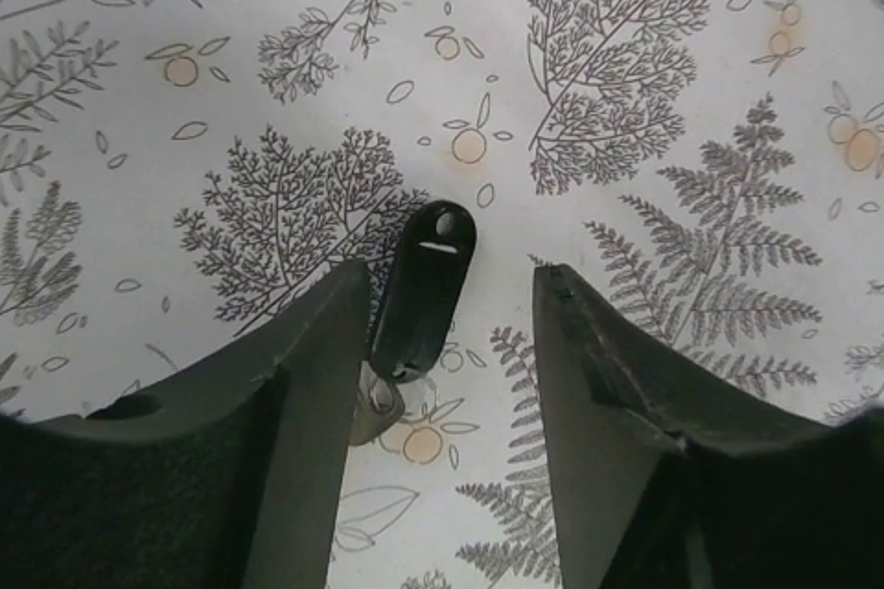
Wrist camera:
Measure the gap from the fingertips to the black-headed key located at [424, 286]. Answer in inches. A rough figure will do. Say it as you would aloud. one inch
